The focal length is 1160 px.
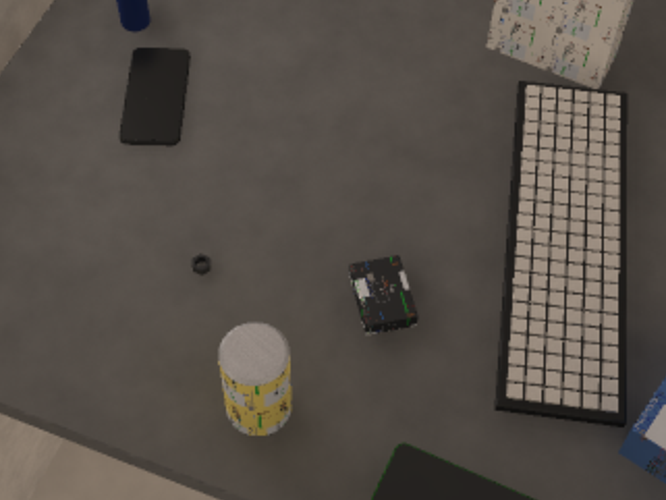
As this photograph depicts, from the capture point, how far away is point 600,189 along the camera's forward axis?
1.306 m

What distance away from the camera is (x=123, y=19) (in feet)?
4.710

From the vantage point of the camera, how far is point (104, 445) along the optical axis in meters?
1.152

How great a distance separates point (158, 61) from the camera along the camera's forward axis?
141.2 centimetres

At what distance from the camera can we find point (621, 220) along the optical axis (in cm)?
128.7

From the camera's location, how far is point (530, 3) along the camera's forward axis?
1.350 metres

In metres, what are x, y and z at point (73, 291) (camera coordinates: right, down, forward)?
(-0.278, 0.044, 1.244)

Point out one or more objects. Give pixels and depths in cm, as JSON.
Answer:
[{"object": "keyboard", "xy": [565, 258], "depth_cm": 125.6}, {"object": "can", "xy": [256, 378], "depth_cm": 105.7}, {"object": "box", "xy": [382, 295], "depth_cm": 122.2}]

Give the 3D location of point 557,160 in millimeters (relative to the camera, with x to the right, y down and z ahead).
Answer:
(257, -102, 1327)

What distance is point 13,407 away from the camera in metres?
1.171

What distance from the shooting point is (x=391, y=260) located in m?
1.246
